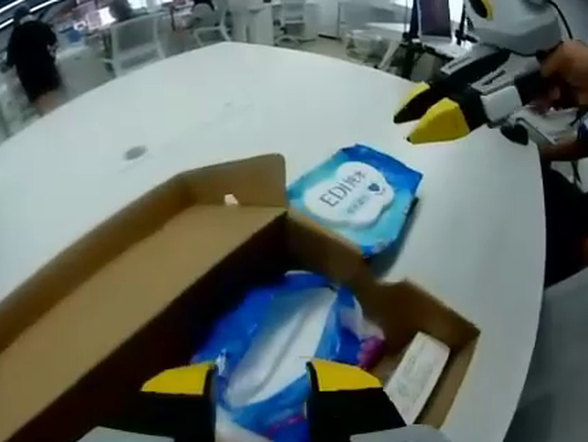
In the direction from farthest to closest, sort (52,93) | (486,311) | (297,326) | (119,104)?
(52,93) > (119,104) > (486,311) > (297,326)

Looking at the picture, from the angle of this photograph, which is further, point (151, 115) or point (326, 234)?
point (151, 115)

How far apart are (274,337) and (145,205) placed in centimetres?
19.5

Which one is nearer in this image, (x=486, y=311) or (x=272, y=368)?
(x=272, y=368)

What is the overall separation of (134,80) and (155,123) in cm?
40.5

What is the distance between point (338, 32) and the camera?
4.08 m

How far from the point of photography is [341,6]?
145.90 inches

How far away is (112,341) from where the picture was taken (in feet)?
0.41

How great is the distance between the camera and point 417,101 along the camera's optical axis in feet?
0.73

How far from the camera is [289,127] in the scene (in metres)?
0.46

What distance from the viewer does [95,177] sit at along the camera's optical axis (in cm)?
36.7

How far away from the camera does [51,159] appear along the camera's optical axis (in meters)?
0.41

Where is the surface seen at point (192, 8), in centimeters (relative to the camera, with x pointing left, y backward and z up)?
(102.8, -240.0, 235.8)

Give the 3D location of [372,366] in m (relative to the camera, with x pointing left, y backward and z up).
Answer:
(-0.059, -0.185, -0.103)

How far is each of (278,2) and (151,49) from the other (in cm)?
256.5

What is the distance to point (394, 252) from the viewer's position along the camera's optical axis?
288 millimetres

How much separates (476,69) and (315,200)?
0.668 feet

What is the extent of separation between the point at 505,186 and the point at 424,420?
16.77 inches

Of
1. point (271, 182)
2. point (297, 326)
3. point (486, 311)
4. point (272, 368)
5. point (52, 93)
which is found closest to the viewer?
point (272, 368)

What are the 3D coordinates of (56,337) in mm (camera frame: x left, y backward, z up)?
(178, -150, -87)

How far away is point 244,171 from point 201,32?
326.8 centimetres

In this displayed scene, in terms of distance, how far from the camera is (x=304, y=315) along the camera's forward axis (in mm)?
182
